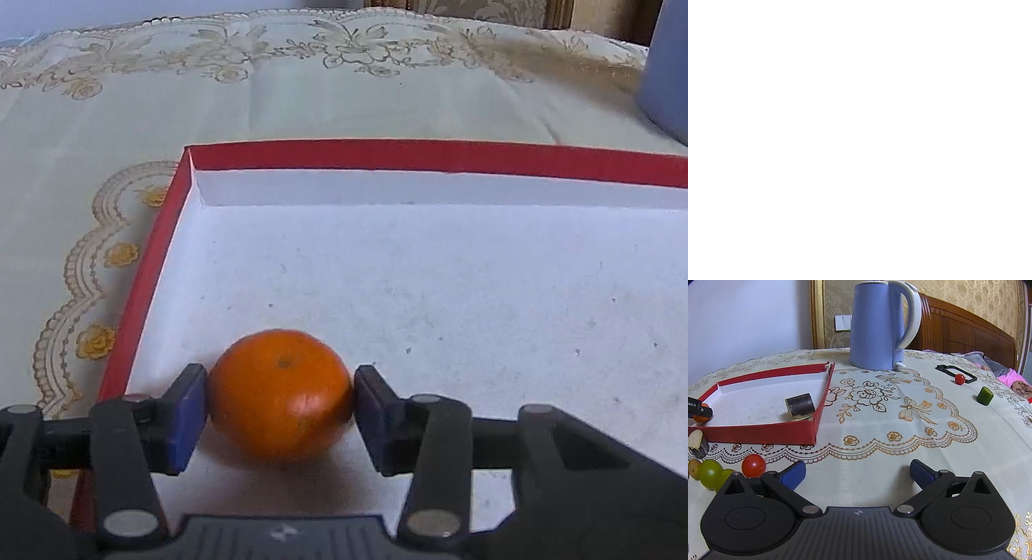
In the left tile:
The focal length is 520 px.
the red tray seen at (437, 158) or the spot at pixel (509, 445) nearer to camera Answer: spot at pixel (509, 445)
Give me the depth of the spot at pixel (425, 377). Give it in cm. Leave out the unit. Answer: 18.6
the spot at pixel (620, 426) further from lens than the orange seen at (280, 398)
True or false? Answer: true
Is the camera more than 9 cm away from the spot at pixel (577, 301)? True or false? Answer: true
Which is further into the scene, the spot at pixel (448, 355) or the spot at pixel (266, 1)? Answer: spot at pixel (266, 1)
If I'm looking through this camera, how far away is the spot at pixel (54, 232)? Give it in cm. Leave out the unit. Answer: 23.7
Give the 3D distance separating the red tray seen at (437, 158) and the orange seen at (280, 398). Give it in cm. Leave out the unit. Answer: 15.4
